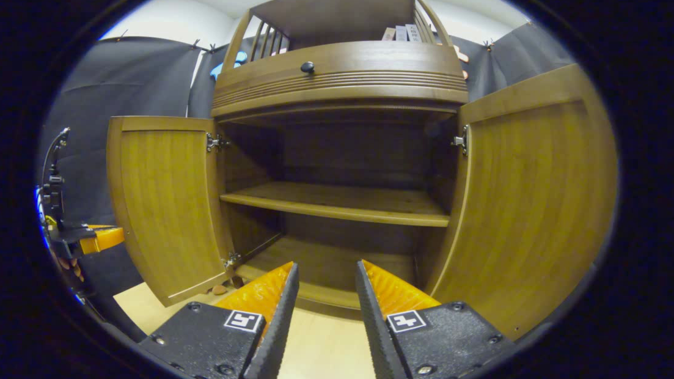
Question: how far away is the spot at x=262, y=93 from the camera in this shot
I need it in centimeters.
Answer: 33.5 centimeters

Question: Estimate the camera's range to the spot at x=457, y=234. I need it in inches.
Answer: 10.7 inches

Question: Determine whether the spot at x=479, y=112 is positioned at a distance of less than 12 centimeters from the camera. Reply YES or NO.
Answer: NO

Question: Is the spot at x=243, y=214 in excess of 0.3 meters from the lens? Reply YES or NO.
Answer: YES

